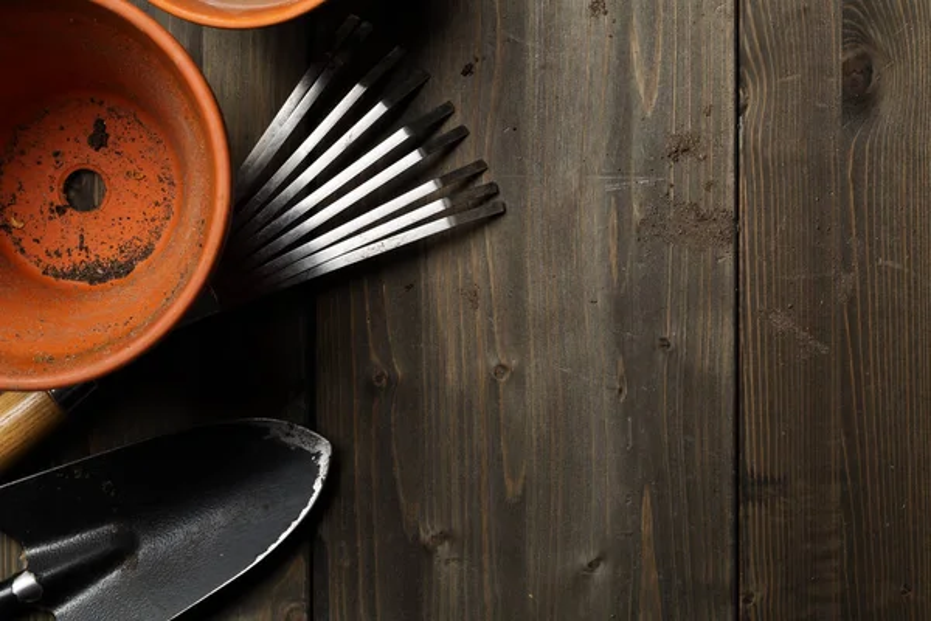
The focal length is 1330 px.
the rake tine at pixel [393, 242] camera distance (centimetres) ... 43.9
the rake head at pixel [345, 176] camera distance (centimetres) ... 43.5
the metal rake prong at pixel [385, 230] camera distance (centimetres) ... 43.6
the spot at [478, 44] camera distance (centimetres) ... 44.9
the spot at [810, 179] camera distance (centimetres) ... 44.9
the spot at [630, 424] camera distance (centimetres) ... 45.0
